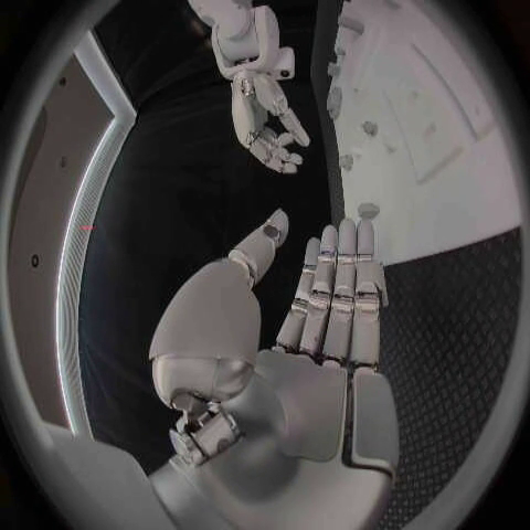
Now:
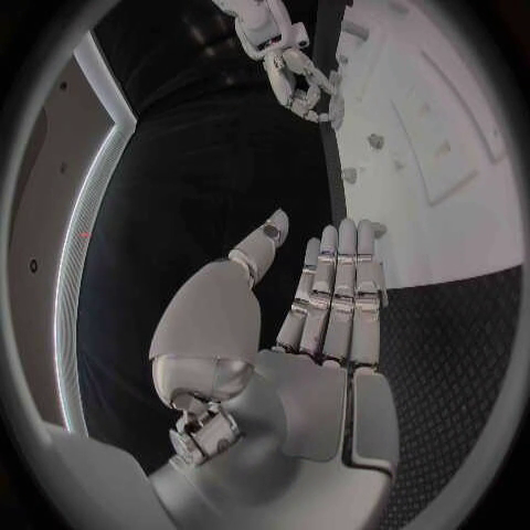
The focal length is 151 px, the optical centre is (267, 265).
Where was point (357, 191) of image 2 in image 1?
[353, 177]
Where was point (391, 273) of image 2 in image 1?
[384, 249]
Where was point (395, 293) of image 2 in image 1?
[389, 270]
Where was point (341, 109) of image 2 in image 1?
[339, 100]
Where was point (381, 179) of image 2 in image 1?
[375, 164]
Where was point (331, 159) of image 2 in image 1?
[330, 148]
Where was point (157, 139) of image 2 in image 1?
[157, 131]
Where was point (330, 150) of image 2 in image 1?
[329, 140]
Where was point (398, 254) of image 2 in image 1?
[390, 232]
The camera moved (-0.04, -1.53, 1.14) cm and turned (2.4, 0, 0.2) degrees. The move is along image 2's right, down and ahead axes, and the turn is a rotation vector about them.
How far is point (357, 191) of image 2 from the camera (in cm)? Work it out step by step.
Match in image 1: (353, 177)
Lens distortion: too large to triangulate
Estimated depth ≈ 20.5 cm
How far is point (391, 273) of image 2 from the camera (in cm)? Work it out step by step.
Match in image 1: (384, 249)
Lens distortion: too large to triangulate
Estimated depth ≈ 13.3 cm
